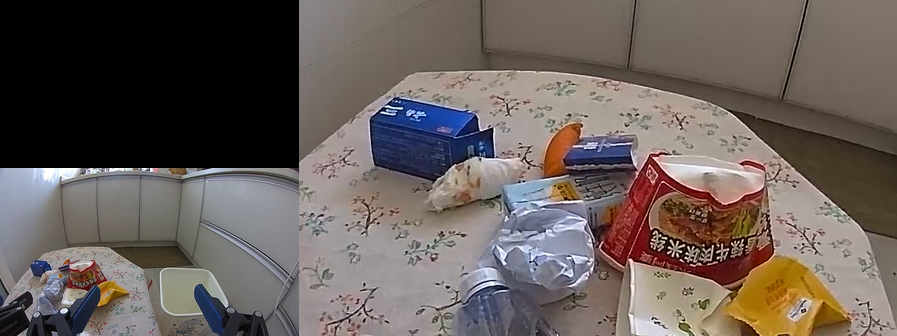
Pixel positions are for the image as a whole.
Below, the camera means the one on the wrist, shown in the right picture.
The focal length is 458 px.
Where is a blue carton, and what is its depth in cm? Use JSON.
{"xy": [423, 136], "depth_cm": 40.5}
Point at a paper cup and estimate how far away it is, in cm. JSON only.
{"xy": [671, 329], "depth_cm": 27.7}
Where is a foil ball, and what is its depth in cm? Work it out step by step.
Pixel: (545, 254)
Edges: (490, 257), (595, 251)
Apparent span = √((595 - 490)² + (257 - 251)²) = 105 px
Physical span ≈ 7.0 cm
Depth = focal length × physical span / apparent span = 458 × 7.0 / 105 = 30.5 cm
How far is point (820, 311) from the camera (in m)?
0.307
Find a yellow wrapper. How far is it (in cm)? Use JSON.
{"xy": [789, 302], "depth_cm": 31.1}
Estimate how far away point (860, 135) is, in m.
1.052
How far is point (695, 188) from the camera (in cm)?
29.9
